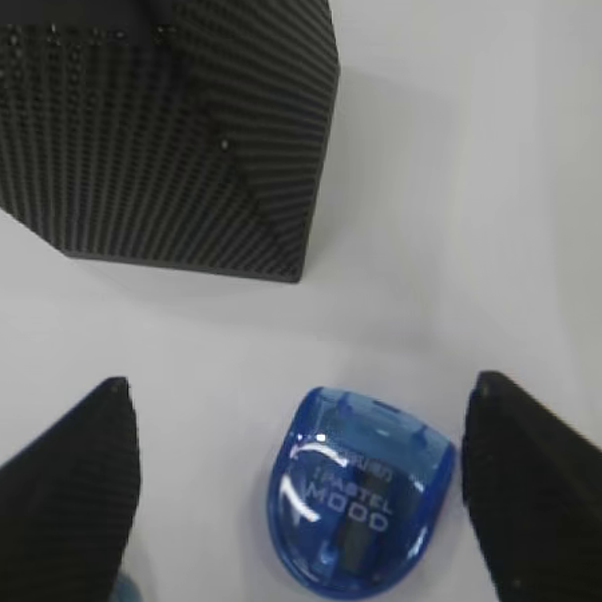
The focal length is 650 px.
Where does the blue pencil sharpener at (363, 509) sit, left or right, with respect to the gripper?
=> Right, I think.
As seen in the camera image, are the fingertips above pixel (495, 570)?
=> Yes.
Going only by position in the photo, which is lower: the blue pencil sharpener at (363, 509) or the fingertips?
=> The blue pencil sharpener at (363, 509) is lower in the photo.
